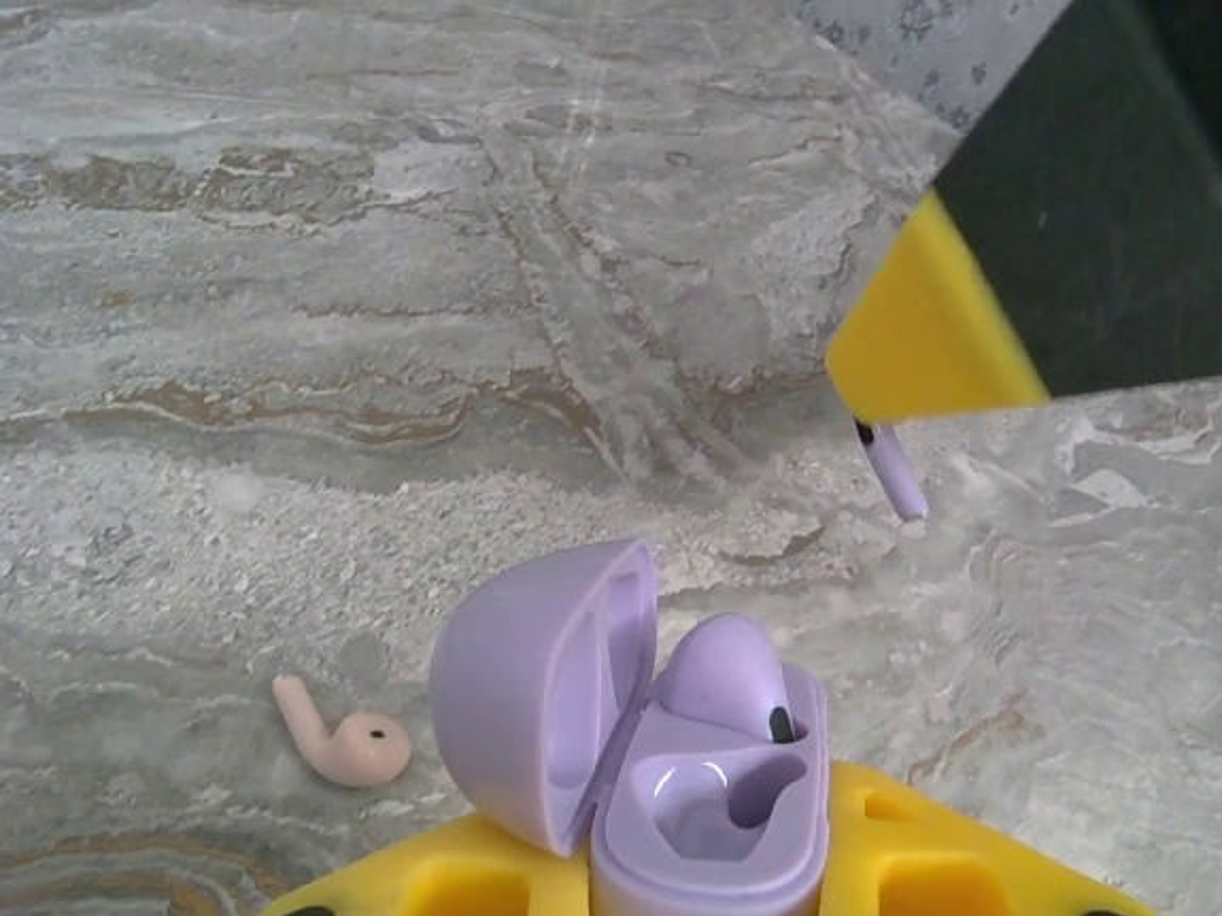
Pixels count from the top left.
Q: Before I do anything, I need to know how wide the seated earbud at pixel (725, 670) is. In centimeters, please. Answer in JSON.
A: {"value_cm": 1.3}
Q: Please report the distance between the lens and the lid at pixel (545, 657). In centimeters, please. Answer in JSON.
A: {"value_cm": 6.7}
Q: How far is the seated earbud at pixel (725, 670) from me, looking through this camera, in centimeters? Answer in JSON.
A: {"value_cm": 8.6}
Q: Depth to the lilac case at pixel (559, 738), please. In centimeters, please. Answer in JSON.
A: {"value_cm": 7.2}
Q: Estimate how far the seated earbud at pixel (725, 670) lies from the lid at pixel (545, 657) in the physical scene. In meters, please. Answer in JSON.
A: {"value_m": 0.025}
